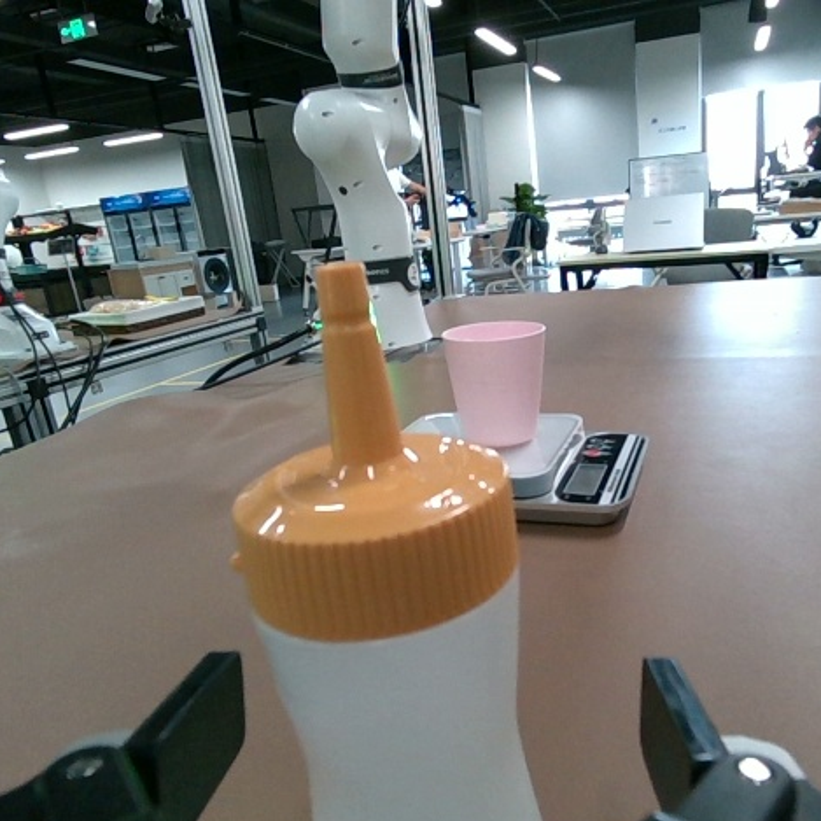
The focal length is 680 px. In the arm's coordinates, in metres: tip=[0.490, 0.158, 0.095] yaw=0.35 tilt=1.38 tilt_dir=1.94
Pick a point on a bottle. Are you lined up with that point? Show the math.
Bottle: pixel (377, 559)
Spot straight below the gripper: below the picture
Error right in the picture ≈ -0.002 m
Error up in the picture ≈ -0.042 m, ignoring height (the point only appears above the landing spot because of the viewpoint)
Picture right, in the arm's axes = (cos(yaw), sin(yaw)) = (cos(0.35), sin(0.35)) = (0.939, 0.343)
Picture up, in the arm's axes = (-sin(yaw), cos(yaw)) = (-0.343, 0.939)
Move = error right · picture right + error up · picture up = -0.002 · (0.939, 0.343) + (-0.042) · (-0.343, 0.939) = (0.013, -0.040) m
Target = tip + move = (0.490, 0.158) + (0.013, -0.040) = (0.503, 0.118) m
Length of the move = √(0.013² + (-0.040)²) = 0.042 m
Lined up (within 0.02 m)? 0.042 ≥ 0.02, so no
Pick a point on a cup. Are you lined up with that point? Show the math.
Cup: pixel (494, 357)
Spot straight below the gripper: below the picture
Error right in the picture ≈ 0.017 m
Error up in the picture ≈ 0.327 m
Picture right, in the arm's axes = (cos(yaw), sin(yaw)) = (cos(0.35), sin(0.35)) = (0.939, 0.343)
Picture up, in the arm's axes = (-sin(yaw), cos(yaw)) = (-0.343, 0.939)
Move = error right · picture right + error up · picture up = 0.017 · (0.939, 0.343) + 0.327 · (-0.343, 0.939) = (-0.096, 0.313) m
Target = tip + move = (0.490, 0.158) + (-0.096, 0.313) = (0.394, 0.471) m
Length of the move = √((-0.096)² + 0.313²) = 0.327 m
Lined up (within 0.02 m)? 0.327 ≥ 0.02, so no
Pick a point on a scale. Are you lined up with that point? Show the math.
Scale: pixel (576, 477)
Spot straight below the gripper: below the picture
Error right in the picture ≈ 0.067 m
Error up in the picture ≈ 0.311 m
Picture right, in the arm's axes = (cos(yaw), sin(yaw)) = (cos(0.35), sin(0.35)) = (0.939, 0.343)
Picture up, in the arm's axes = (-sin(yaw), cos(yaw)) = (-0.343, 0.939)
Move = error right · picture right + error up · picture up = 0.067 · (0.939, 0.343) + 0.311 · (-0.343, 0.939) = (-0.044, 0.315) m
Target = tip + move = (0.490, 0.158) + (-0.044, 0.315) = (0.446, 0.473) m
Length of the move = √((-0.044)² + 0.315²) = 0.318 m
Lined up (within 0.02 m)? 0.318 ≥ 0.02, so no
